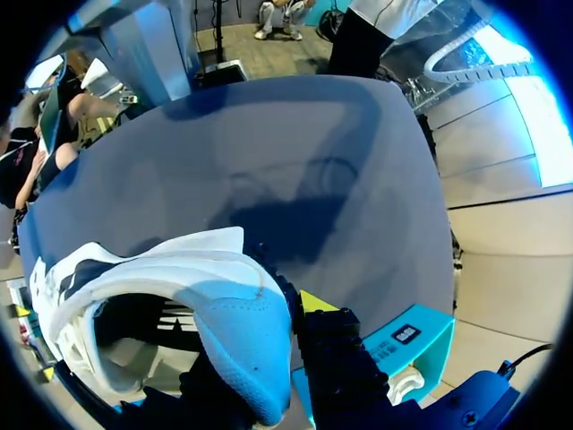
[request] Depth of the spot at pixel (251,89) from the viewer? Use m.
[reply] 0.338
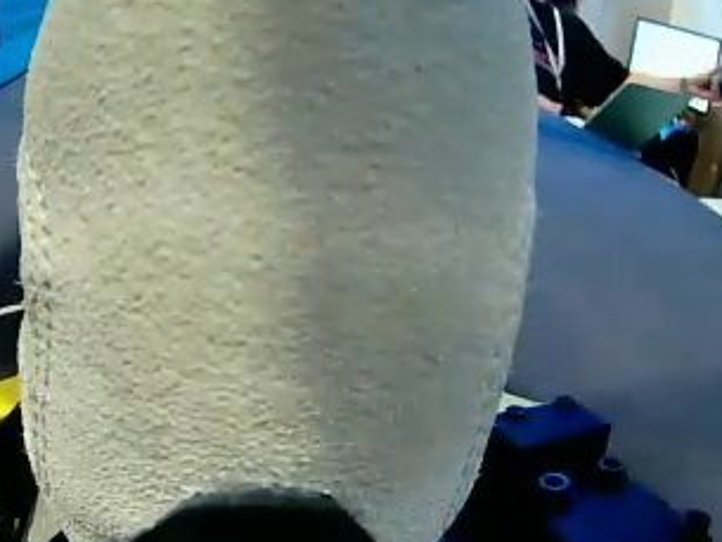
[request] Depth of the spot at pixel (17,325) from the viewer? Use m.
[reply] 0.140
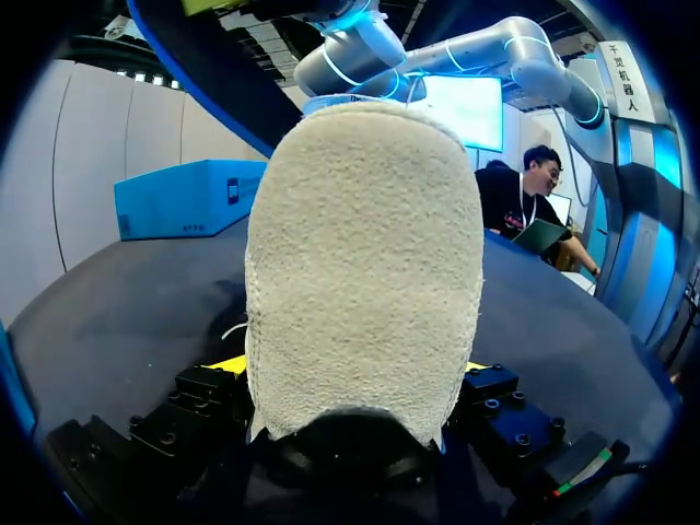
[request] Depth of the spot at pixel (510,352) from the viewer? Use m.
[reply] 0.140
